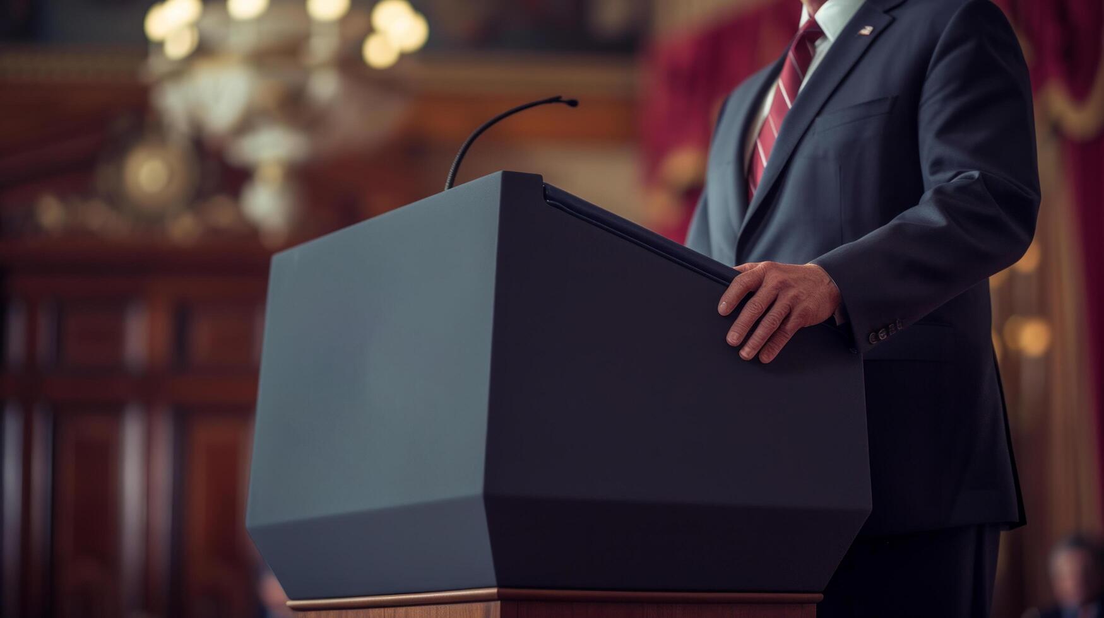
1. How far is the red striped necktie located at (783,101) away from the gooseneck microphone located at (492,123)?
56 centimetres
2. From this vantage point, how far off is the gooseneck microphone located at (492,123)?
250 centimetres
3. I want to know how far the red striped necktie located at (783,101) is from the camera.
287 centimetres
